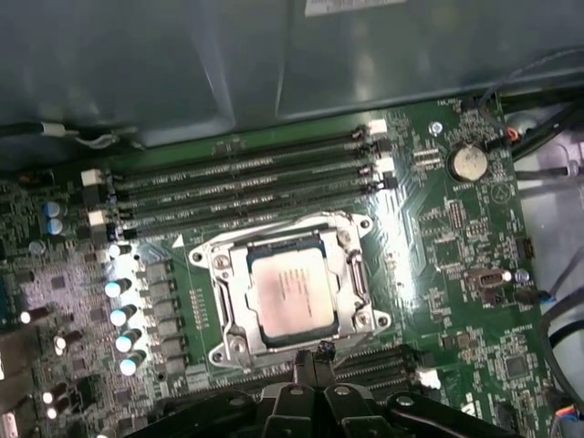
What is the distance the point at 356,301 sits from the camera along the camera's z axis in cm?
20.2

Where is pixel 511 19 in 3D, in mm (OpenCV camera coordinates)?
(80, -74, 130)

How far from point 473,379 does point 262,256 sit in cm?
14.5

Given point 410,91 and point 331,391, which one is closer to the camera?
point 331,391

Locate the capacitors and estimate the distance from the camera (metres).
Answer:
(124, 315), 0.188 metres

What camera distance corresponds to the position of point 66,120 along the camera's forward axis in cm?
15.1

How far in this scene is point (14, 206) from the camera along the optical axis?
0.630 ft

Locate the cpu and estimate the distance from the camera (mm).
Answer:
[291,294], 196 mm

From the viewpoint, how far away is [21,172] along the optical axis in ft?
0.624

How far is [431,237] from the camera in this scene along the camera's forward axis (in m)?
0.211

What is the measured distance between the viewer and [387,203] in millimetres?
209

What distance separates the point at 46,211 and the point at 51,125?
56 mm

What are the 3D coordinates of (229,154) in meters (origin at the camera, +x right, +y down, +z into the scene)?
(-0.034, -0.038, 0.200)

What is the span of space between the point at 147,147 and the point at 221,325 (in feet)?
0.347

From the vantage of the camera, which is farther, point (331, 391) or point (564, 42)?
point (564, 42)

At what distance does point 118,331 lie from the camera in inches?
7.71

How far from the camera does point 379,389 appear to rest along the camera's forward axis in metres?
0.201

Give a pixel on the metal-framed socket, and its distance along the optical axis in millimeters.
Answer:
(360, 278), 201 millimeters

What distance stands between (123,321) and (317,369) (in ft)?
0.365

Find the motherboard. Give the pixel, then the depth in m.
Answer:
(438, 265), 0.211 m

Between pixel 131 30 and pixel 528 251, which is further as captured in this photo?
pixel 528 251
